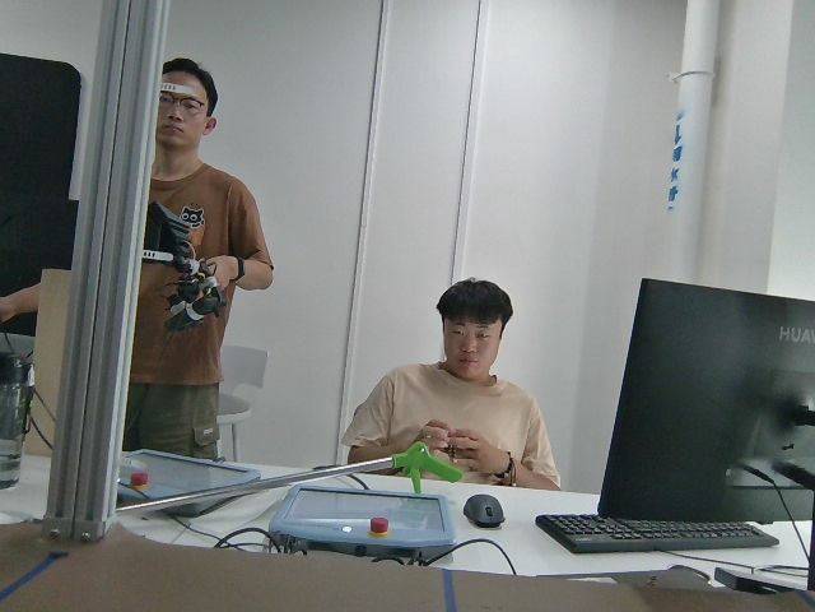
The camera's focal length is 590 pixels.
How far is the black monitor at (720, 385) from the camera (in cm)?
80.7
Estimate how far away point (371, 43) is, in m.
2.577
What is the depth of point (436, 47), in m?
2.582
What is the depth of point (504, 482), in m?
1.487
